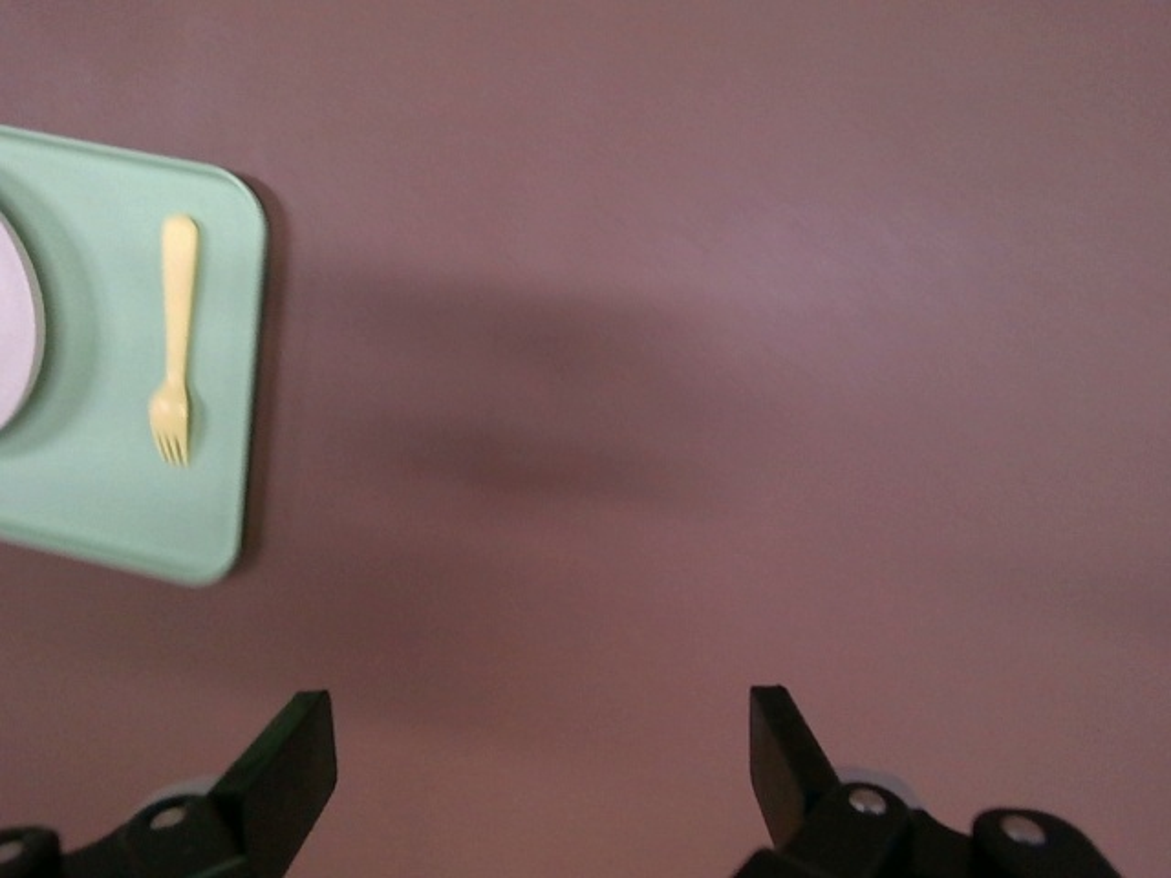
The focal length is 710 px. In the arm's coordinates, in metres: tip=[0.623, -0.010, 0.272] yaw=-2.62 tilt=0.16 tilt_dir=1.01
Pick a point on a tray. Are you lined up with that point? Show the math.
Tray: at (110, 496)
Where the gripper would land: (632, 455)
Offset right in the picture ~ -0.353 m
Offset up in the picture ~ -0.034 m
Picture right, in the arm's axes = (cos(yaw), sin(yaw)) = (cos(-2.62), sin(-2.62)) = (-0.867, -0.498)
Picture up, in the arm's axes = (-sin(yaw), cos(yaw)) = (0.498, -0.867)
Move = offset right * picture right + offset up * picture up = -0.353 * (-0.867, -0.498) + (-0.034) * (0.498, -0.867) = (0.289, 0.205) m
Goal = tip + move = (0.623, -0.010) + (0.289, 0.205) = (0.912, 0.195) m
Distance to move = sqrt(0.289**2 + 0.205**2) = 0.354 m
Lined up (within 0.02 m)? 0.354 >= 0.02, so no
